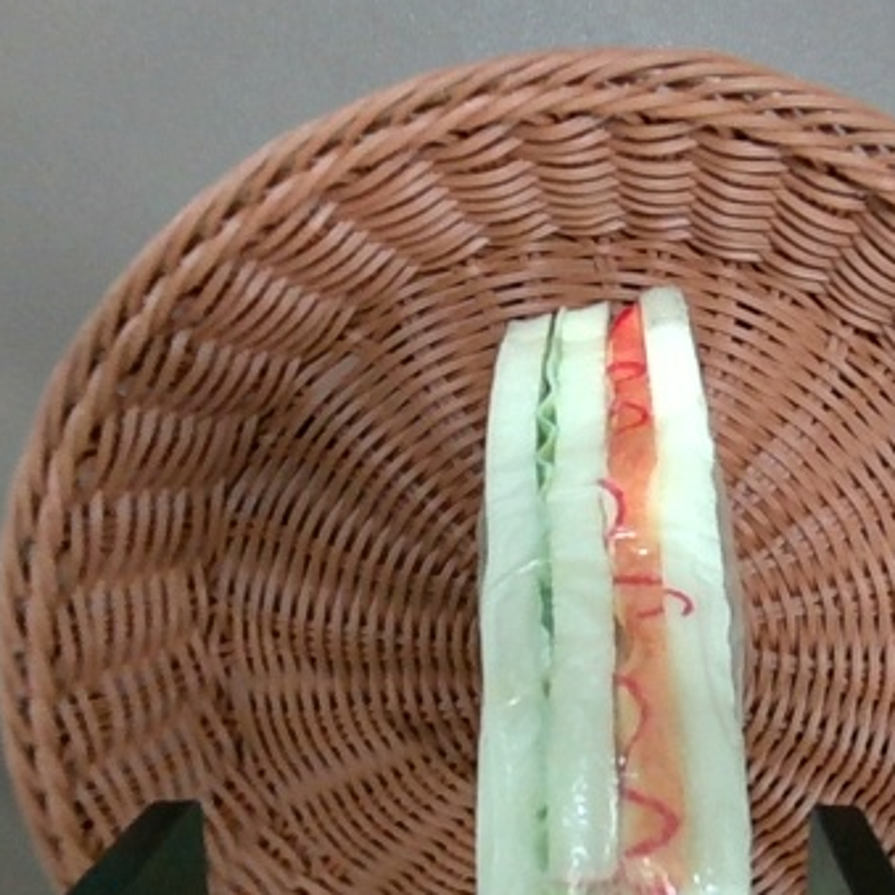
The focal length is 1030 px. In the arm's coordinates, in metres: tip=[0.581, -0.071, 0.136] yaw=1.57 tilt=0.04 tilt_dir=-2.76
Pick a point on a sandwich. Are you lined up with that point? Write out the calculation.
Sandwich: at (613, 663)
Where the gripper would land: (522, 777)
Offset right in the image: about 0.016 m
Offset up in the image: about 0.017 m
Image right, in the arm's axes = (cos(yaw), sin(yaw)) = (cos(1.57), sin(1.57)) = (0.001, 1.000)
Image up, in the arm's axes = (-sin(yaw), cos(yaw)) = (-1.000, 0.001)
Move = offset right * image right + offset up * image up = 0.016 * (0.001, 1.000) + 0.017 * (-1.000, 0.001) = (-0.017, 0.016) m
New position = tip + move = (0.581, -0.071) + (-0.017, 0.016) = (0.564, -0.055) m
Length of the move = sqrt((-0.017)^2 + 0.016^2) = 0.023 m
Lined up (within 0.02 m)? 0.023 >= 0.02, so no
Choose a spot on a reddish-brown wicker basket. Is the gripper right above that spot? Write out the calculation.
Reddish-brown wicker basket: at (267, 373)
Where the gripper would land: (522, 777)
Offset right in the image: about -0.073 m
Offset up in the image: about 0.070 m
Image right, in the arm's axes = (cos(yaw), sin(yaw)) = (cos(1.57), sin(1.57)) = (0.001, 1.000)
Image up, in the arm's axes = (-sin(yaw), cos(yaw)) = (-1.000, 0.001)
Move = offset right * image right + offset up * image up = -0.073 * (0.001, 1.000) + 0.070 * (-1.000, 0.001) = (-0.070, -0.073) m
New position = tip + move = (0.581, -0.071) + (-0.070, -0.073) = (0.511, -0.144) m
Length of the move = sqrt((-0.070)^2 + (-0.073)^2) = 0.101 m
Lined up (within 0.02 m)? 0.101 >= 0.02, so no
